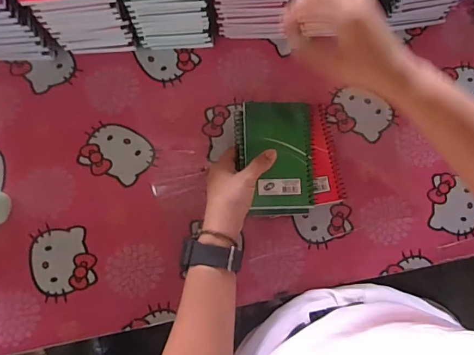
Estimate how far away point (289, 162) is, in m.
0.479
